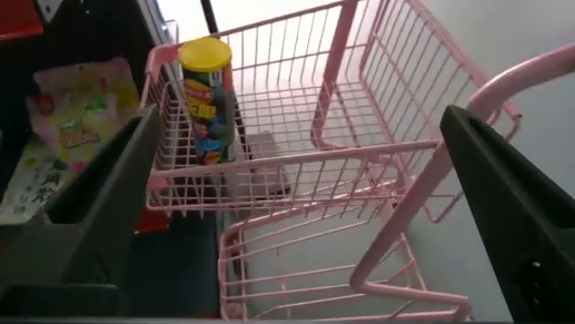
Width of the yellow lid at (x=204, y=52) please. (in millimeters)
66 millimeters.
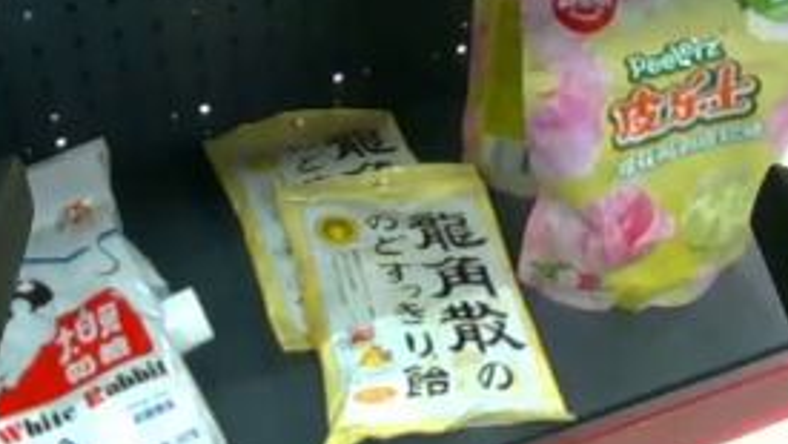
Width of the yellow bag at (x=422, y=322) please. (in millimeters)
122 millimeters.
